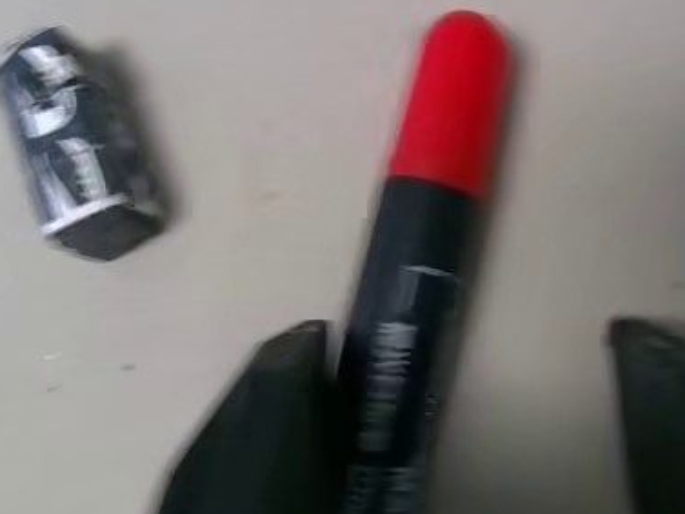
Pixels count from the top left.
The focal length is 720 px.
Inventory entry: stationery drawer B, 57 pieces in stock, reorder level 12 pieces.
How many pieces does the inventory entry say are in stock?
The entry says 57 pieces are in stock.
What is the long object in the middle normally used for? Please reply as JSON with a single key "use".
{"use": "writing or drawing"}
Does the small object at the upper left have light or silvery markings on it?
Yes, it has light, silvery markings on its dark surface.
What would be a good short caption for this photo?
Red-tipped marker between gripper fingers
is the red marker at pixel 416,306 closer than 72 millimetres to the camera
Nope
